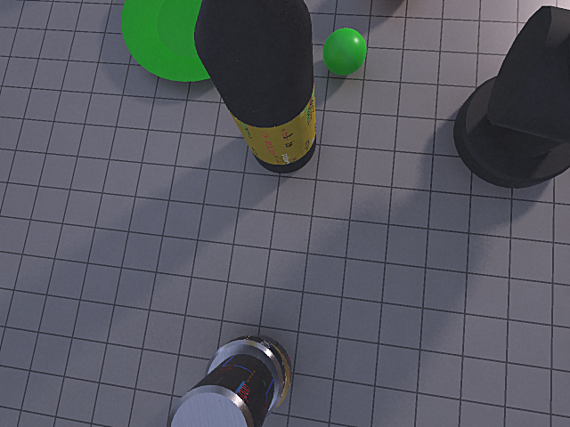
**Question:** Give the depth of the can at (227, 396) relative to the camera. Roughly is fine.
**Answer:** ~271 millimetres

**Question:** How far back from the lens is the ball at (344, 52)? Roughly is fine.
**Answer:** ~458 millimetres

**Question:** camera to the point at (232, 295) longer than camera to the point at (221, 378)? Yes or no?
**Answer:** yes

**Question:** which is nearer, the point at (526, 41) or the point at (52, 374)
**Answer:** the point at (526, 41)

